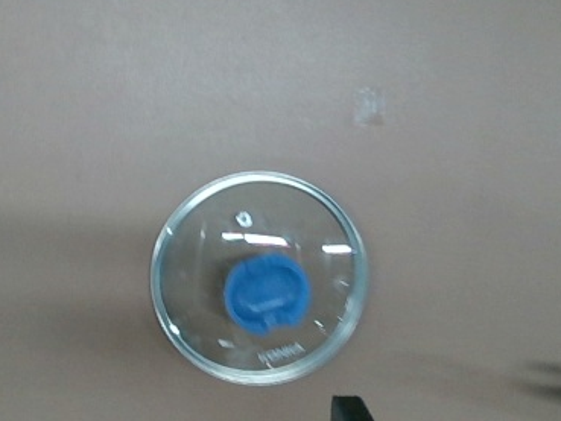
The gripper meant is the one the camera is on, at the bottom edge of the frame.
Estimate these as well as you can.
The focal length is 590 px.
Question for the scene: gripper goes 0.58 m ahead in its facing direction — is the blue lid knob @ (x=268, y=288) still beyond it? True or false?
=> false
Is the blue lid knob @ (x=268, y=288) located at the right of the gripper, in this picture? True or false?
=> true
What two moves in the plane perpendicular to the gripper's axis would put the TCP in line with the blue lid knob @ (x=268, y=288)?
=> right 0.062 m; down 0.035 m
